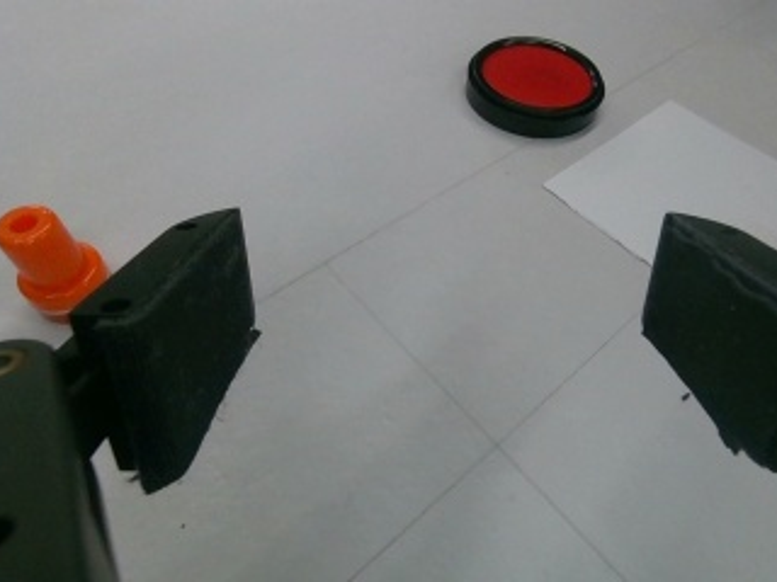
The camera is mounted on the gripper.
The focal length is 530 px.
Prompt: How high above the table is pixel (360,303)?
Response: ~0.000 meters.

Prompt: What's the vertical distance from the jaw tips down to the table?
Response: ~0.075 meters.

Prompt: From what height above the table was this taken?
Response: ~0.159 meters.

